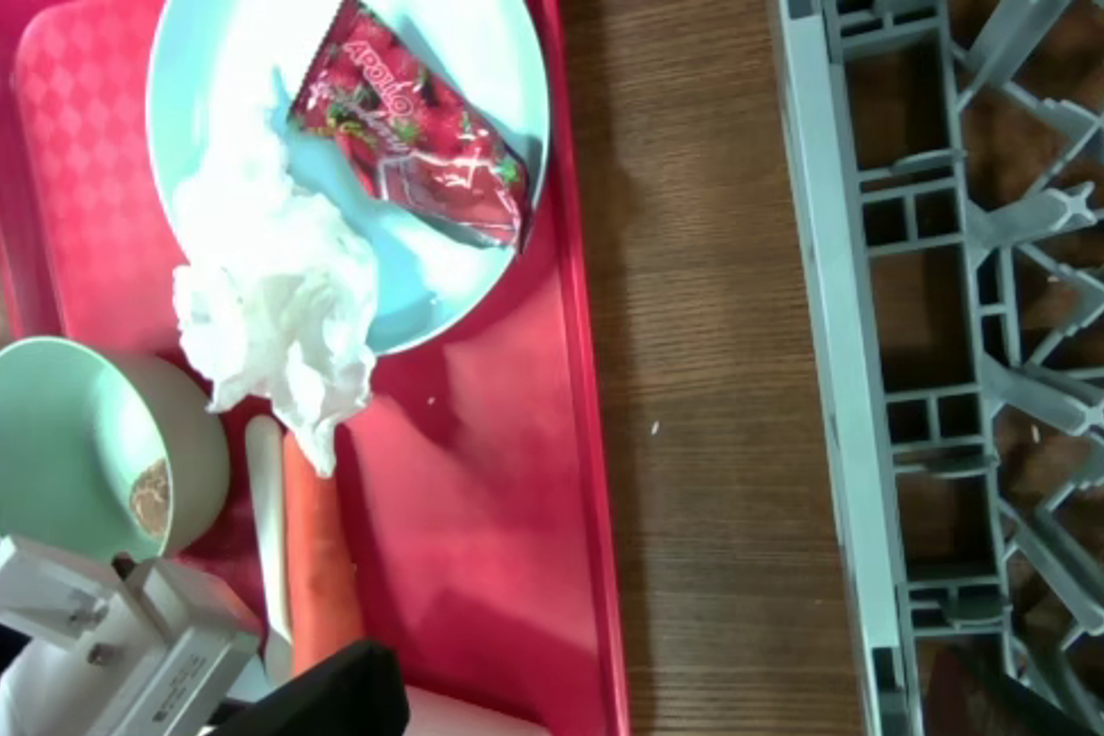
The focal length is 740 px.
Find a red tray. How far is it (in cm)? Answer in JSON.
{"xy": [473, 487], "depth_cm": 32.7}
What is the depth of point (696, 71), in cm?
27.7
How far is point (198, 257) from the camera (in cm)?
29.9
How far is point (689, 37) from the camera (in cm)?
27.6
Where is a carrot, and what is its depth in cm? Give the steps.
Position in the image: (328, 625)
Endpoints: (288, 554), (349, 550)
Size in the image = sqrt((349 - 288)^2 + (554 - 550)^2) = 61 px
Actual size: about 2.7 cm
Depth = focal length * actual size / size in the image = 740 * 2.7 / 61 = 32.8 cm
